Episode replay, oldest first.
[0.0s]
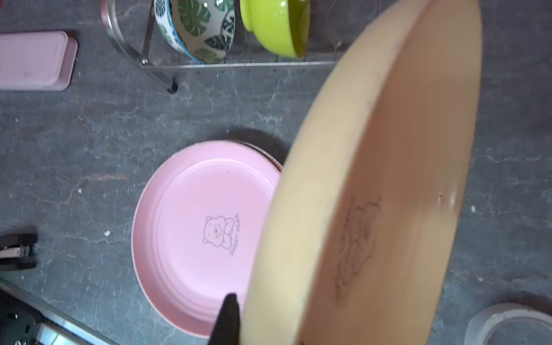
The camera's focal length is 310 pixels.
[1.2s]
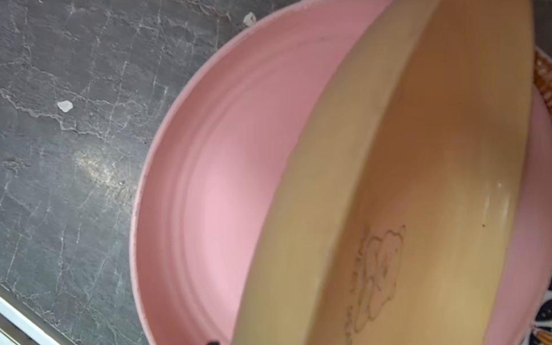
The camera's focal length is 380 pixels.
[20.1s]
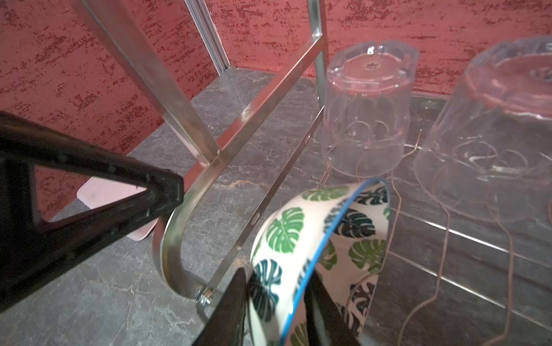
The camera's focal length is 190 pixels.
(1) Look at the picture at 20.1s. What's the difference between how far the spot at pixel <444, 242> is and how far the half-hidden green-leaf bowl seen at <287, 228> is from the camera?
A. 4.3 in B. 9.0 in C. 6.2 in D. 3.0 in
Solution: A
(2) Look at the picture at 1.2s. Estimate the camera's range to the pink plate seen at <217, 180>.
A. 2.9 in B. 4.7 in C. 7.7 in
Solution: C
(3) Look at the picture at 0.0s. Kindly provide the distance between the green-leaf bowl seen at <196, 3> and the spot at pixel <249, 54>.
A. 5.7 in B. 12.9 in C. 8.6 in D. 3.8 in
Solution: D
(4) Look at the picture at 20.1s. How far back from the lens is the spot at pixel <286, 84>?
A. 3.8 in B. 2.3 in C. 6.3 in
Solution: C
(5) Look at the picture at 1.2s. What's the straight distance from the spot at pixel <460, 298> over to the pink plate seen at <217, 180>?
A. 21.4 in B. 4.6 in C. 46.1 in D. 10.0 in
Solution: B
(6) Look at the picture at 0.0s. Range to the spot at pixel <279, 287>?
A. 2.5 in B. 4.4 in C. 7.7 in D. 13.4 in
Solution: A
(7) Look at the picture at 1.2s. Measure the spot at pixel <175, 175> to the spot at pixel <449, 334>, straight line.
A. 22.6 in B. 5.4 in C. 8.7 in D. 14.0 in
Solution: B
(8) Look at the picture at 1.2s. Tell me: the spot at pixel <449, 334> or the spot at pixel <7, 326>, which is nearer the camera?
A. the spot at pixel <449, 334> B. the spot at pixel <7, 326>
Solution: A
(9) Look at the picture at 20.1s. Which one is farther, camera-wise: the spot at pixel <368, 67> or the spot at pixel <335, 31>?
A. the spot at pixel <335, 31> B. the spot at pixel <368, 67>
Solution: A
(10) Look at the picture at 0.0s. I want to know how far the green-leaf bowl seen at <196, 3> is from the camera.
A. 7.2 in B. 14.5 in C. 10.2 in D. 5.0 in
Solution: B
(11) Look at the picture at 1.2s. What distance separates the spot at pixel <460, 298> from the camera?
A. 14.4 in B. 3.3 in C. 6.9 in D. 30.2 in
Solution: C
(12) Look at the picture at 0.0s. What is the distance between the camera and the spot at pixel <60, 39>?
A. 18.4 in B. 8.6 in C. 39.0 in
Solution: A
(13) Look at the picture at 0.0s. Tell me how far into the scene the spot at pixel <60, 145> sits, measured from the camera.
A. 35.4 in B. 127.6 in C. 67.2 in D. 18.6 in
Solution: D
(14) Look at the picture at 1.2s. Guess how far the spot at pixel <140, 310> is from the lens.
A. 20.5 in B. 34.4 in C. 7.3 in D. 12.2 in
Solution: C
